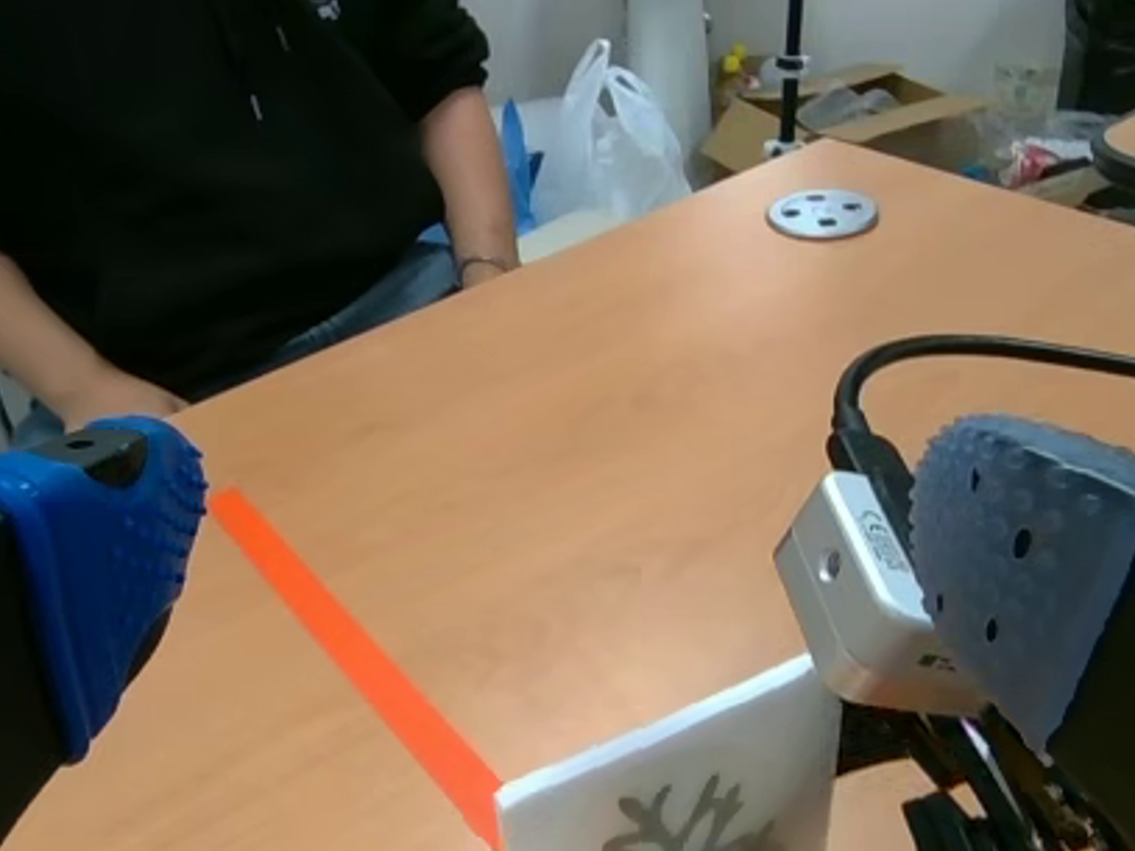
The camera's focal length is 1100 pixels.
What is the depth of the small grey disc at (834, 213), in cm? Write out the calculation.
Physical size: about 7.4 cm
Opposite edges: (771, 213), (877, 213)
Size in the image = 877 - 771 = 106 px
Distance = focal length * physical size / size in the image = 1100 * 7.4 / 106 = 76.8 cm
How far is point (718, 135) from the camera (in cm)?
237.4
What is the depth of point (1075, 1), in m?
2.145
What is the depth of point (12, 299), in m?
0.892
